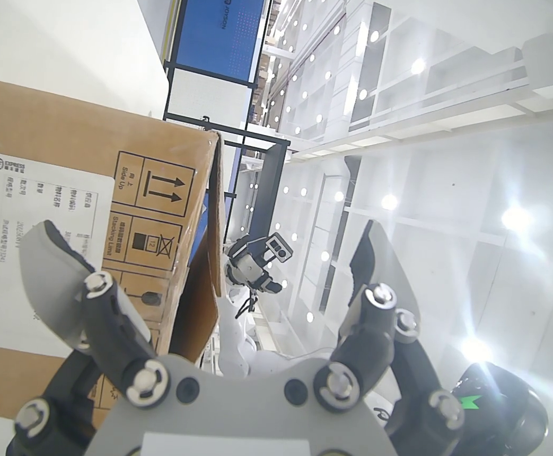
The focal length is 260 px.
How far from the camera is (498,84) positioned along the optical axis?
381.4 centimetres

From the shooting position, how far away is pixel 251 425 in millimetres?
53

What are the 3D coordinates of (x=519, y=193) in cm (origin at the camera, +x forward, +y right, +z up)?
(412.2, 374.4, 52.8)

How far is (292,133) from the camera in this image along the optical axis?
6.300 m

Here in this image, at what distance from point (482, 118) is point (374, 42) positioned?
2540 mm

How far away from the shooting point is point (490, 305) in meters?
4.352

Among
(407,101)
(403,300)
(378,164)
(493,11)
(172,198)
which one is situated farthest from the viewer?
(378,164)

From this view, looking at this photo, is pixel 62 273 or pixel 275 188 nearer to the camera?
pixel 62 273

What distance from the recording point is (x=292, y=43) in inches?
209.54

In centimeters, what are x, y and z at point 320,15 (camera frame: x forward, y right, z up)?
(494.1, 93.6, 436.0)

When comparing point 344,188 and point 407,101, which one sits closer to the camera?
point 407,101

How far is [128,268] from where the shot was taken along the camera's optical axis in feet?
0.515

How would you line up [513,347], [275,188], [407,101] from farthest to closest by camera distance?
[407,101] → [513,347] → [275,188]

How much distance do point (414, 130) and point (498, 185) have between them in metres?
1.636

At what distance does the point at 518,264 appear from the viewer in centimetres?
417.2

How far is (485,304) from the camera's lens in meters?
4.421

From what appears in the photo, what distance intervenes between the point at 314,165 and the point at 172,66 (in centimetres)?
480.8

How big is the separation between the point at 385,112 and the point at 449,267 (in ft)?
10.191

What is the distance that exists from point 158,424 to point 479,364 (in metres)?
0.806

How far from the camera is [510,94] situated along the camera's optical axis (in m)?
3.726

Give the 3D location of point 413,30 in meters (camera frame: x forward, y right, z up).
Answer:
(4.462, 2.486, 3.523)

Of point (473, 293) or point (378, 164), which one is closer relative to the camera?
point (473, 293)
